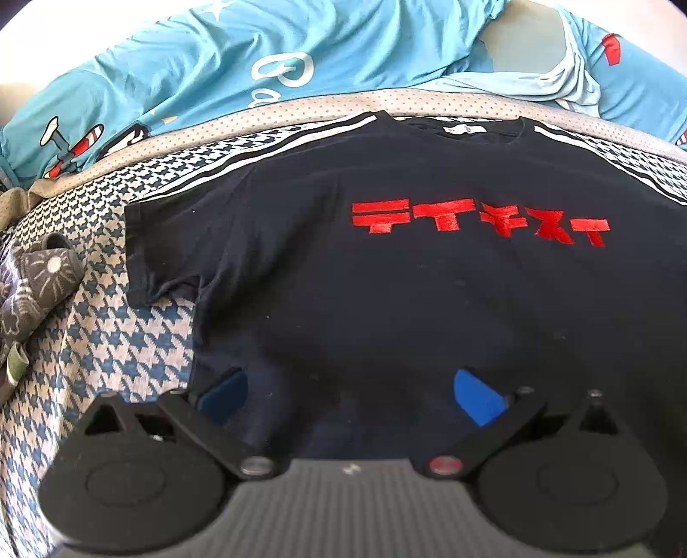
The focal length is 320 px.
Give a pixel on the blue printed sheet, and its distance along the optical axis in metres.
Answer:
(257,64), 0.287 metres

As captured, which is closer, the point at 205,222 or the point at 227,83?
the point at 205,222

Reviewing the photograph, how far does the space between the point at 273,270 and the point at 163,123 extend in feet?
0.968

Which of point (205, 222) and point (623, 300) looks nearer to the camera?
point (623, 300)

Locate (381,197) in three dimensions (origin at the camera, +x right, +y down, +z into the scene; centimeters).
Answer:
(2.2, -7.1, 22.4)

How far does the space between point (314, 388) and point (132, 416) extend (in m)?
0.096

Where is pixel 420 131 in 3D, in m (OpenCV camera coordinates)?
(0.063, -0.150, 0.261)

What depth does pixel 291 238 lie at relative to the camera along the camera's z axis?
205 millimetres

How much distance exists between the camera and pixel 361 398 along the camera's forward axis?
15.1cm

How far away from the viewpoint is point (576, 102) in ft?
0.953

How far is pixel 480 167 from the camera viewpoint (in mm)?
236

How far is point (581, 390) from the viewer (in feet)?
0.453

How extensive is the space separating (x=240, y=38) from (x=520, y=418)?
416 millimetres

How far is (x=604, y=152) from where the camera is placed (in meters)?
0.272

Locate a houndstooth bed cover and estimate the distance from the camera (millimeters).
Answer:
(112, 326), 193 millimeters

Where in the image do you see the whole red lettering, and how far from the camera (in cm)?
(506, 222), 20.9 cm

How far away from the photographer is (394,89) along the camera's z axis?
306 mm

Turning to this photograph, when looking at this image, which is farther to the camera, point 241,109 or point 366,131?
point 241,109

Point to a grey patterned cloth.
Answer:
(36, 283)

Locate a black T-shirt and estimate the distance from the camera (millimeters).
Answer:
(386, 292), 185 millimeters

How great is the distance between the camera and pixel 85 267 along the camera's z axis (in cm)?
22.0

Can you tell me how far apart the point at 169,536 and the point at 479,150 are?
307 mm
